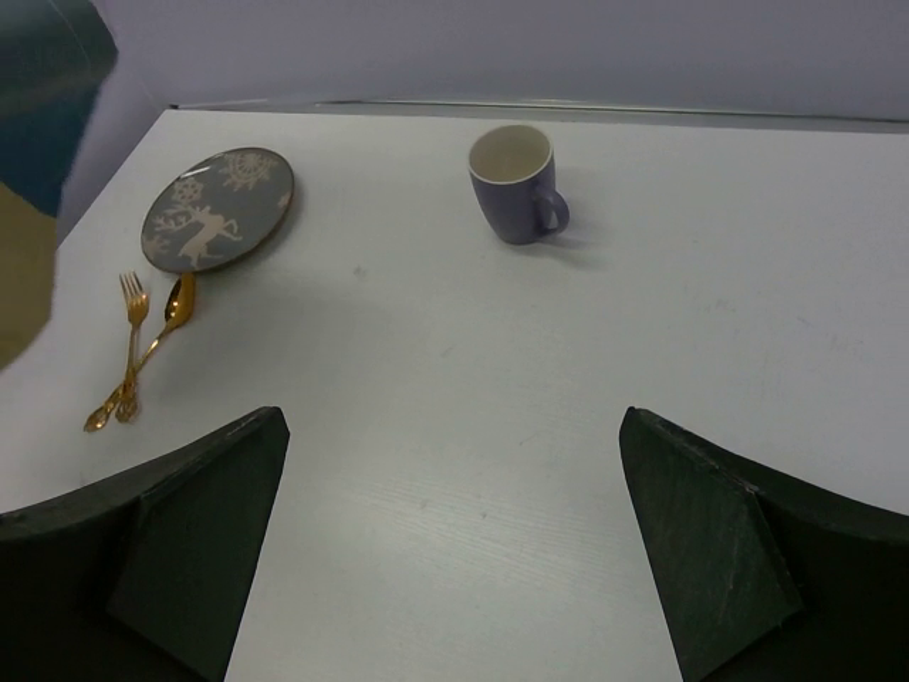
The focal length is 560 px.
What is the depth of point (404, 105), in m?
0.771
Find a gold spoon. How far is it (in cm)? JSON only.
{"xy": [178, 309], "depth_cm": 63.5}
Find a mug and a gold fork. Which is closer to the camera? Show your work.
Mug: at (513, 166), depth ≈ 53.5 cm
Gold fork: at (137, 299), depth ≈ 67.9 cm
Comparison: 53.5 < 67.9
Answer: mug
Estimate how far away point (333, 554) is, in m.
0.466
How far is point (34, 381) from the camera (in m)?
0.651
